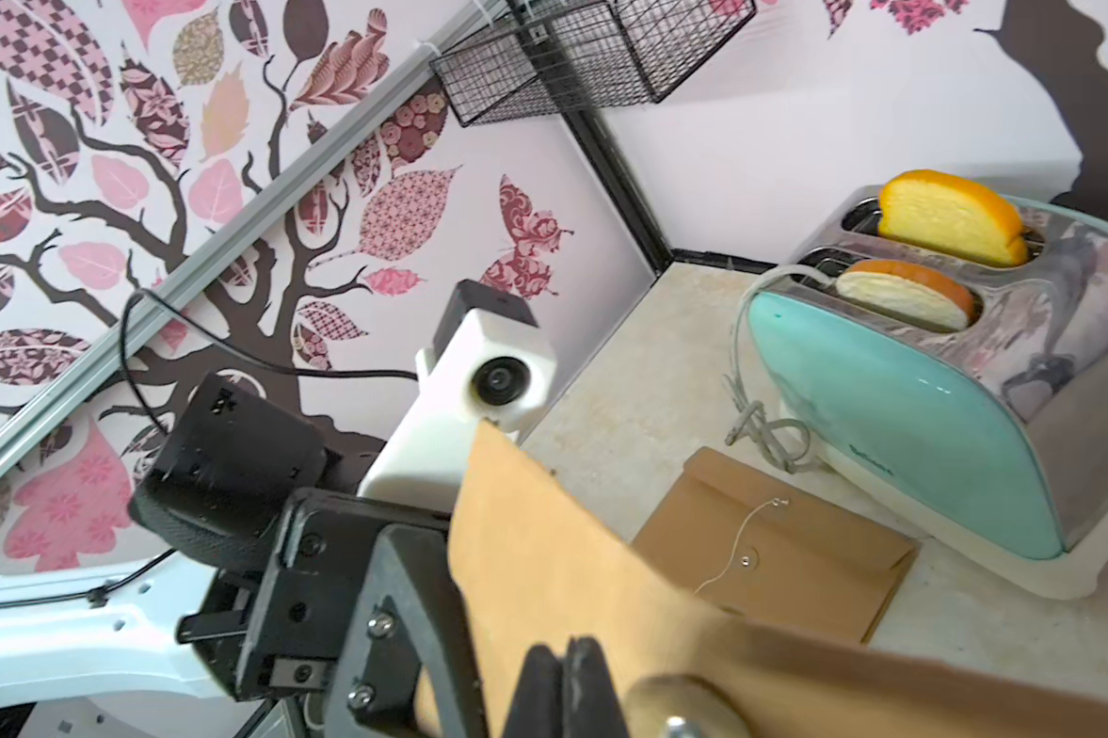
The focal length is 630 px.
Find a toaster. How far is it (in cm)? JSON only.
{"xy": [1009, 429], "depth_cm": 38.0}
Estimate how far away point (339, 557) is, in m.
0.21
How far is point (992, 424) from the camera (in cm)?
38.5
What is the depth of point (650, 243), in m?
1.05
